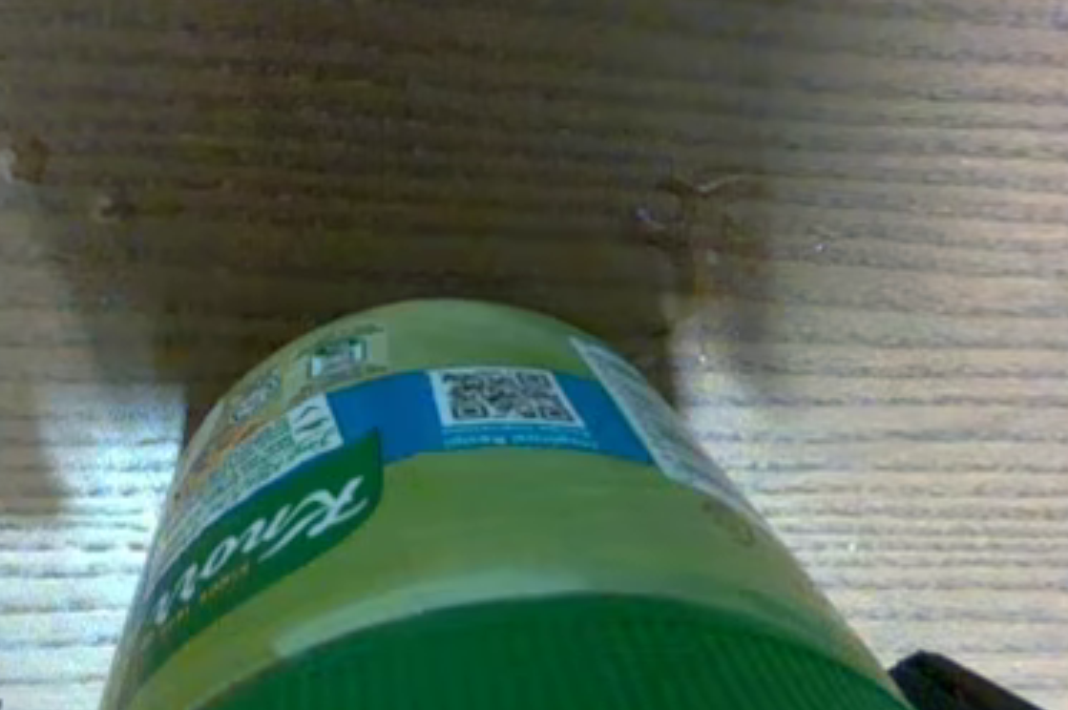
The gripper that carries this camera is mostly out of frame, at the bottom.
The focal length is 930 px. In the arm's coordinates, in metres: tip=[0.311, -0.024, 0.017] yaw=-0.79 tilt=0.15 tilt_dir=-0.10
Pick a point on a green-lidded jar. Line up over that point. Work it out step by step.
Green-lidded jar: at (491, 668)
Spot straight below the gripper: (391, 542)
Offset right in the picture ≈ 0.001 m
Offset up in the picture ≈ 0.030 m, after correcting for the viewing angle (in raw pixels, the point is below the landing spot)
Picture right, in the arm's axes = (cos(yaw), sin(yaw)) = (cos(-0.79), sin(-0.79)) = (0.704, -0.710)
Picture up, in the arm's axes = (-sin(yaw), cos(yaw)) = (0.710, 0.704)
Move = offset right * picture right + offset up * picture up = 0.001 * (0.704, -0.710) + 0.030 * (0.710, 0.704) = (0.022, 0.020) m
Target = tip + move = (0.311, -0.024) + (0.022, 0.020) = (0.333, -0.004) m
Distance to move = sqrt(0.022^2 + 0.020^2) = 0.030 m
Lined up before moving (within 0.02 m)? 0.030 >= 0.02, so no
